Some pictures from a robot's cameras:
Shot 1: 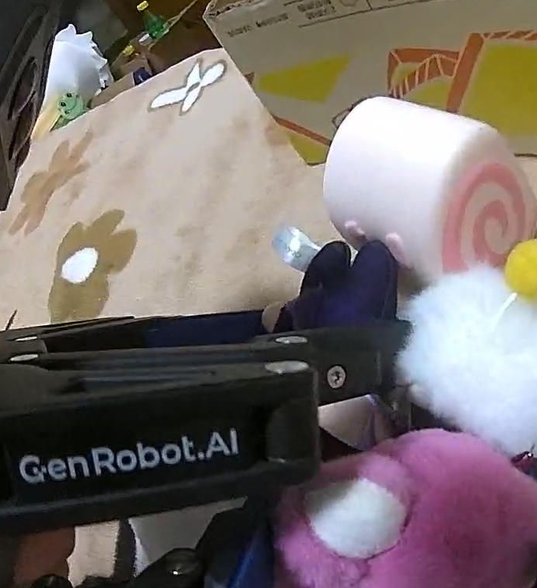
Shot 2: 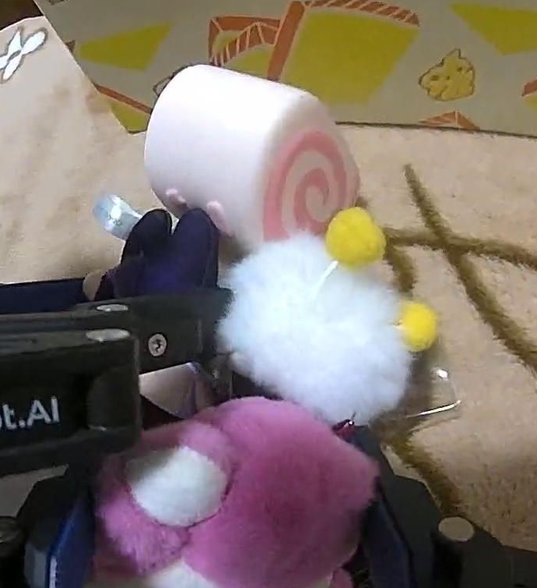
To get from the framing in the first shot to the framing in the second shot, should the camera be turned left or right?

right

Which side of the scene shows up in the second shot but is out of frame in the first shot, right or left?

right

